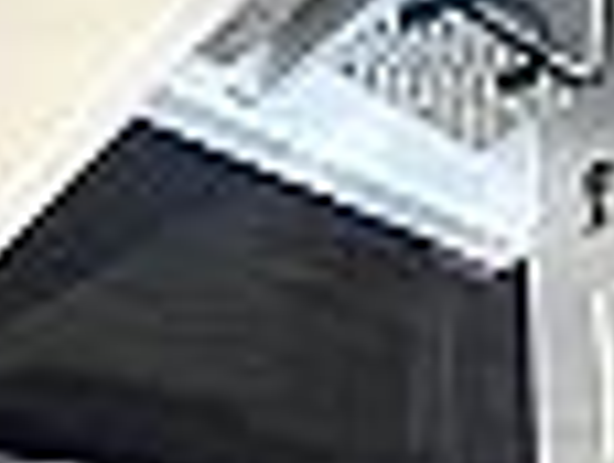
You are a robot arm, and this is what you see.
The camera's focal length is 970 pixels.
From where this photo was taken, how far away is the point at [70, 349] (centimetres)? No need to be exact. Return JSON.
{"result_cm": 87}
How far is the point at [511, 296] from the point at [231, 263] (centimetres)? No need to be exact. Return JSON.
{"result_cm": 40}
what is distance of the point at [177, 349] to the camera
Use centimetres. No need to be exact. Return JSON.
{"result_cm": 93}
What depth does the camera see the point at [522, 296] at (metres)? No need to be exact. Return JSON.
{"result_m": 1.23}
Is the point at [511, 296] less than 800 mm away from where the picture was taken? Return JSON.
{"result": false}
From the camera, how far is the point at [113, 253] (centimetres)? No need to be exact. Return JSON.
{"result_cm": 93}
